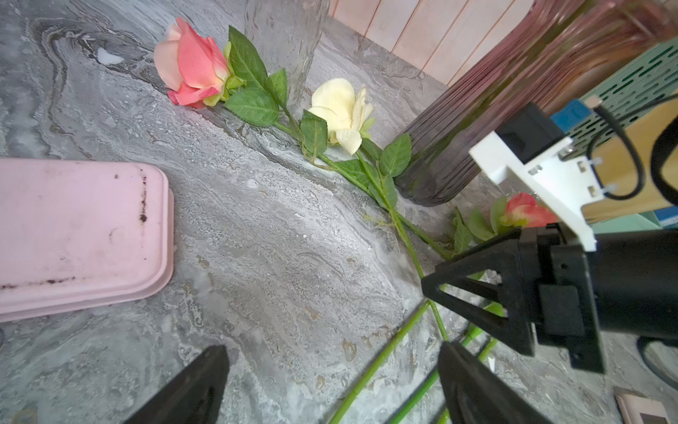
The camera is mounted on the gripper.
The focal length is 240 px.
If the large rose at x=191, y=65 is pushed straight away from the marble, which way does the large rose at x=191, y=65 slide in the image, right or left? Left
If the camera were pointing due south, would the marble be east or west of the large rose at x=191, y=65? West
